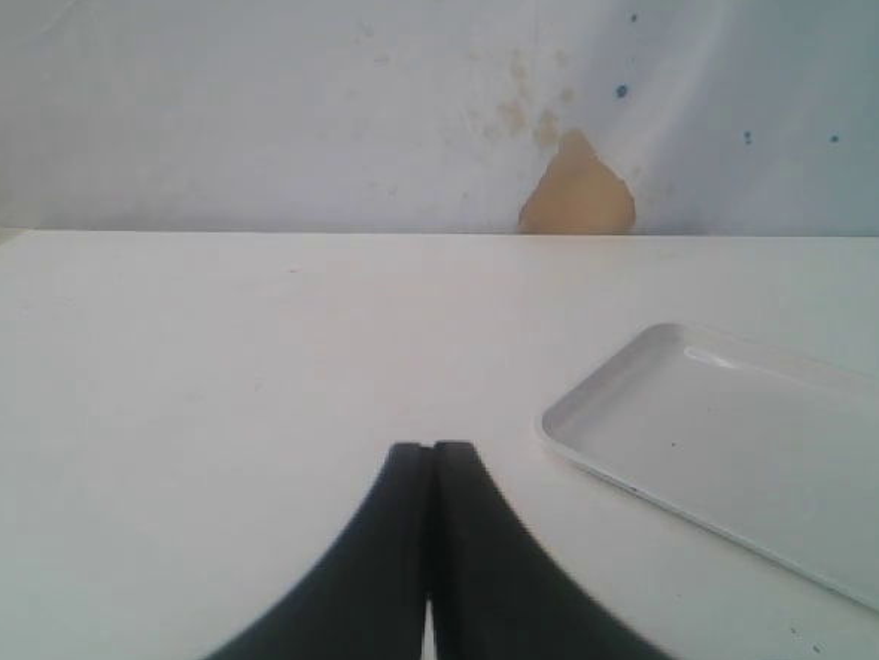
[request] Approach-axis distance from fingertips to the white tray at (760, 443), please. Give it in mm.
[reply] 265mm
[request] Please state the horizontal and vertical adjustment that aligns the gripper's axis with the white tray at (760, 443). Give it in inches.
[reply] right: 7.6in and down: 6.3in
